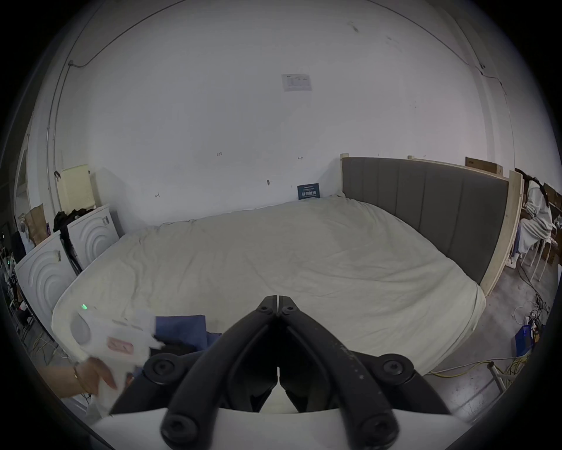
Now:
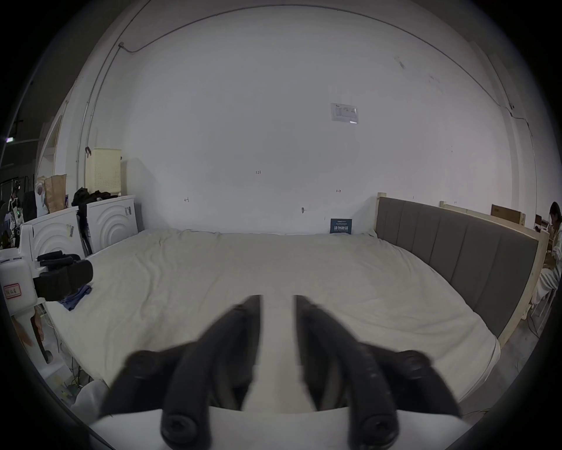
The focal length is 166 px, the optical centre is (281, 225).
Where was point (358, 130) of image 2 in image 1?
[313, 96]
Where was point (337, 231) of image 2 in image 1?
[305, 196]
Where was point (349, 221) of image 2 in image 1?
[316, 185]
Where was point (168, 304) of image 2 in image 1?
[153, 292]
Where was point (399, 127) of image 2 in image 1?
[356, 88]
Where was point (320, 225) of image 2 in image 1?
[287, 194]
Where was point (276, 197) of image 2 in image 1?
[240, 174]
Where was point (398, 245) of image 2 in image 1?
[365, 201]
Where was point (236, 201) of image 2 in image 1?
[203, 186]
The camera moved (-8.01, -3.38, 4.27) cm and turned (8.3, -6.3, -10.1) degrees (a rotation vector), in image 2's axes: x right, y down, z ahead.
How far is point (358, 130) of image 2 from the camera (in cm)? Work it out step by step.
Same point in image 1: (313, 96)
Lens distortion: too large to triangulate
Depth by eye: about 108.2 cm
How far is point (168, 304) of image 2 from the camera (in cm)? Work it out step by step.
Same point in image 1: (153, 292)
Lens distortion: too large to triangulate
Depth by eye: about 41.3 cm
